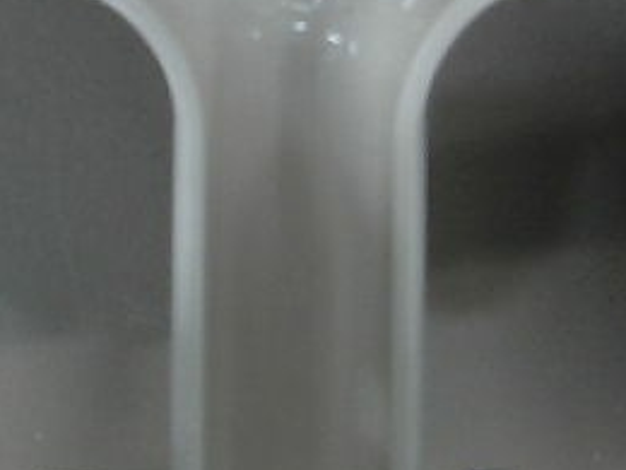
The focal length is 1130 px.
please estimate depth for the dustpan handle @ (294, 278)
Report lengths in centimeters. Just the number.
16.6
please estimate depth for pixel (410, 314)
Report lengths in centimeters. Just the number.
17.0
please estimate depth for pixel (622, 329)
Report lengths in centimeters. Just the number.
21.4
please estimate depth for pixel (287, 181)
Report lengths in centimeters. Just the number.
16.4
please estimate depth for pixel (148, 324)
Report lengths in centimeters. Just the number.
21.2
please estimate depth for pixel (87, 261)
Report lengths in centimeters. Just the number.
20.9
